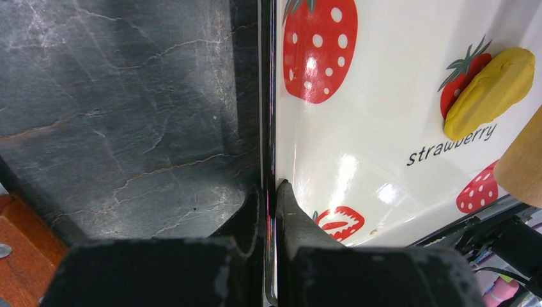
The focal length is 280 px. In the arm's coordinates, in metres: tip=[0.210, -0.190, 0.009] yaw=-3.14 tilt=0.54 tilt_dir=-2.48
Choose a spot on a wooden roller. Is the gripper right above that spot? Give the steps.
Wooden roller: pixel (518, 167)
Where the gripper would land: (268, 184)
Error right in the picture ≈ 0.139 m
Error up in the picture ≈ 0.003 m
Picture right, in the arm's axes = (cos(yaw), sin(yaw)) = (cos(-3.14), sin(-3.14)) = (-1.000, -0.002)
Picture up, in the arm's axes = (-sin(yaw), cos(yaw)) = (0.002, -1.000)
Move = error right × picture right + error up × picture up = 0.139 × (-1.000, -0.002) + 0.003 × (0.002, -1.000) = (-0.139, -0.003) m
New position = tip + move = (0.210, -0.190) + (-0.139, -0.003) = (0.071, -0.193) m
Distance to move = √((-0.139)² + (-0.003)²) = 0.139 m
Lined up (within 0.02 m)? 0.139 ≥ 0.02, so no
